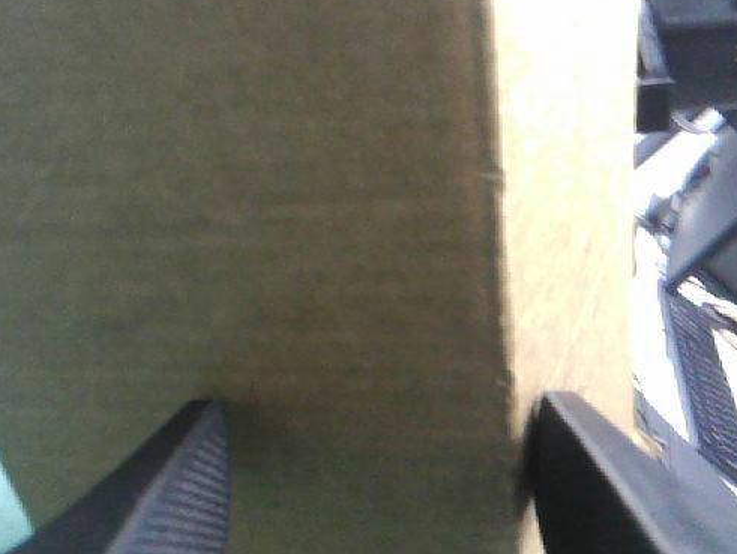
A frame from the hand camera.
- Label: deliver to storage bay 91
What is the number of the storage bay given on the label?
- The label gives storage bay 91.
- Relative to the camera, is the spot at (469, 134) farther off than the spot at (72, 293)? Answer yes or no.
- no
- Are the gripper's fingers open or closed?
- Open
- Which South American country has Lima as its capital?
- Peru
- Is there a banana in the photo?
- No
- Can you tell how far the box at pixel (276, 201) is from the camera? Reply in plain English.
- Somewhere near 10 centimeters.
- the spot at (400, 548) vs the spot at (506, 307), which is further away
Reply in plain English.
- The spot at (400, 548) is farther.
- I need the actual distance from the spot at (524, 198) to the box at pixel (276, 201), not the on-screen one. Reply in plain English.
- About 3 centimeters apart.
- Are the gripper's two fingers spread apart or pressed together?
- The two fingers are spread apart.
